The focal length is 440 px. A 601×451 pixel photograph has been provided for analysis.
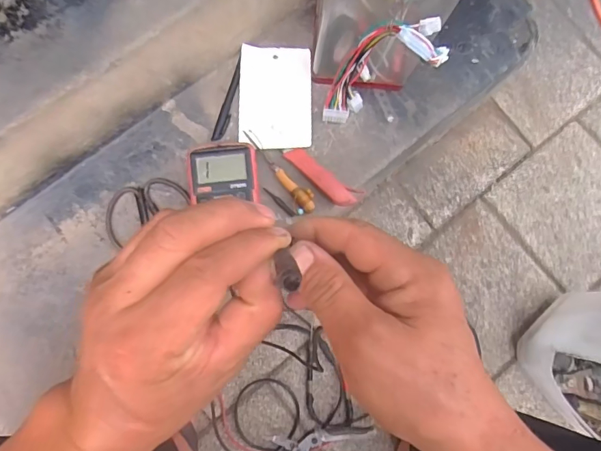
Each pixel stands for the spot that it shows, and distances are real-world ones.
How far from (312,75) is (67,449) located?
52.7 cm

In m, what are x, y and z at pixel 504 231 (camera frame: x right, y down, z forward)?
(0.371, 0.012, 0.792)

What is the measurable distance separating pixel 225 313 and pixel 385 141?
45.0cm

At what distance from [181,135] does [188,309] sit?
449 millimetres

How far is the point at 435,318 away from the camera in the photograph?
21.6 cm

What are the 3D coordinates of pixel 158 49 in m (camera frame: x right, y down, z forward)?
(-0.162, -0.200, 0.499)

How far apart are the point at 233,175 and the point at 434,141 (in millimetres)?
434

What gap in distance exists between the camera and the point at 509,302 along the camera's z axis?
769 mm

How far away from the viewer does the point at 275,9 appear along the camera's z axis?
0.59 metres

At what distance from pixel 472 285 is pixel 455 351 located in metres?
0.60

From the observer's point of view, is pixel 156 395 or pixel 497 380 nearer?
pixel 156 395

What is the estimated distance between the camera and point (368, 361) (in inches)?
8.18

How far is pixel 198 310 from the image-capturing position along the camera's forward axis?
0.648 feet

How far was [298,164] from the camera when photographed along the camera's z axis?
0.59 m

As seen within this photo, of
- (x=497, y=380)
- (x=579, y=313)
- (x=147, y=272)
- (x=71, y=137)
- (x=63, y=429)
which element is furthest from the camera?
(x=497, y=380)

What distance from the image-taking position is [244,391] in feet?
2.37

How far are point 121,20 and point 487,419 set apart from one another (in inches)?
19.62

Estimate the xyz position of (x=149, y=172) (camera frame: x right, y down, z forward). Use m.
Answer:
(-0.200, -0.071, 0.584)

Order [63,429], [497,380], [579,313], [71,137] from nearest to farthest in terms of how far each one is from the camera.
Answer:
[63,429], [71,137], [579,313], [497,380]

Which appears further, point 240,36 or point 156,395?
point 240,36

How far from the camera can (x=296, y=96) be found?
611 millimetres

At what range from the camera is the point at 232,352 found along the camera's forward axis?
22.7 cm
